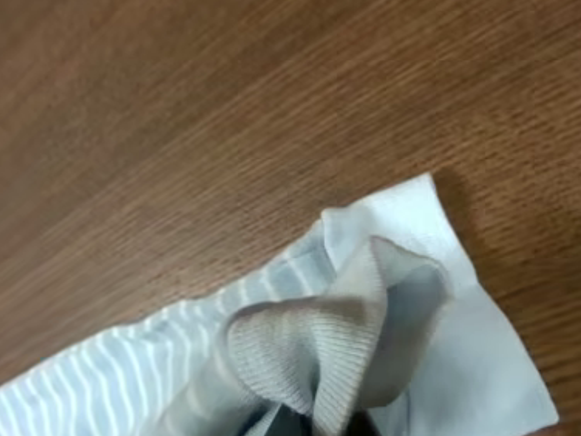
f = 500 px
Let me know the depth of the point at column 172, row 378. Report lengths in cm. 17.3 cm
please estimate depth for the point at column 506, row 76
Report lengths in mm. 130 mm
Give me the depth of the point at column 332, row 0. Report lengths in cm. 16.2 cm
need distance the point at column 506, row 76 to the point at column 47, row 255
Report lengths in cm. 19.7 cm
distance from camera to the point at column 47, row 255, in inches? 8.9 in
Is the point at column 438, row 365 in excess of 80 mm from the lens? Yes
